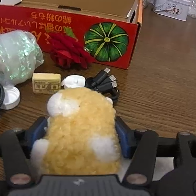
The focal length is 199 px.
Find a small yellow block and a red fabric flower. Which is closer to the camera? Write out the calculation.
Small yellow block: at (45, 83), depth: about 21.4 cm
Red fabric flower: at (69, 54), depth: about 24.1 cm
Comparison: 21.4 < 24.1
Closer to the camera: small yellow block
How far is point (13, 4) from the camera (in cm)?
46.8
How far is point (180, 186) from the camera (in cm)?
4.8
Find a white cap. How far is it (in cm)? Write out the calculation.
Pixel: (73, 81)
Edge pixels: (61, 82), (85, 80)
Size in pixels = sqrt((85 - 61)^2 + (82 - 80)^2) = 24 px
True size: about 2.8 cm
Distance from the camera = focal length * true size / size in pixels = 199 * 2.8 / 24 = 23.2 cm
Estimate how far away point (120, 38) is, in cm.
24.7
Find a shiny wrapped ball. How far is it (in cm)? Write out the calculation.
Pixel: (14, 56)
Edge pixels: (7, 32), (20, 83)
Size in pixels = sqrt((20 - 7)^2 + (83 - 32)^2) = 53 px
True size: about 5.8 cm
Distance from the camera = focal length * true size / size in pixels = 199 * 5.8 / 53 = 21.8 cm
